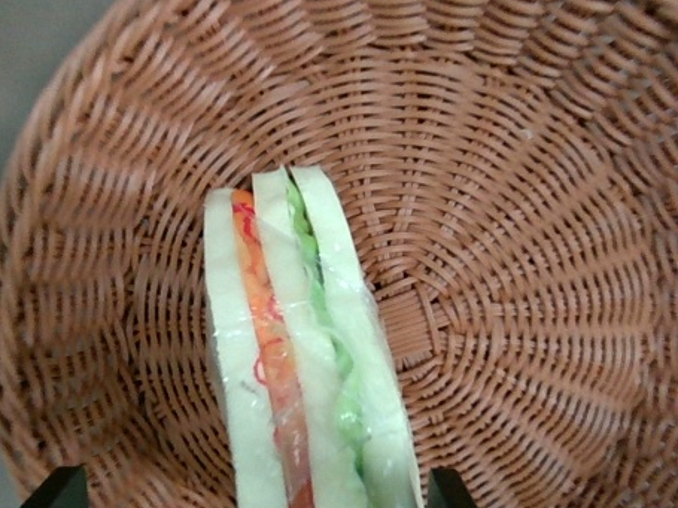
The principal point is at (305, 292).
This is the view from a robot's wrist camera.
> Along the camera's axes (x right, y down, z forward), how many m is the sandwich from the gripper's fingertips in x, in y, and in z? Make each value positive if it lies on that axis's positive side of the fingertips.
(0.012, -0.027, 0.000)
